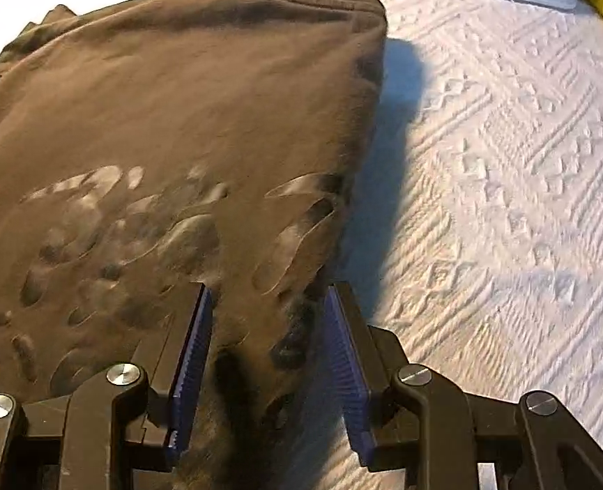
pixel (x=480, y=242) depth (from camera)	160 mm.
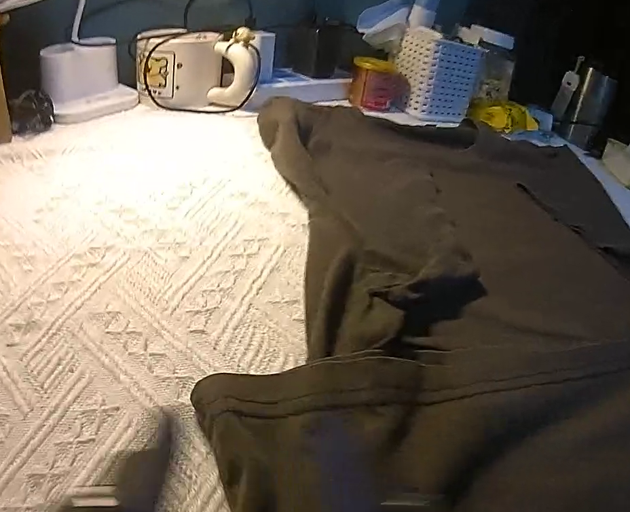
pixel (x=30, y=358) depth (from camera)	152 mm.
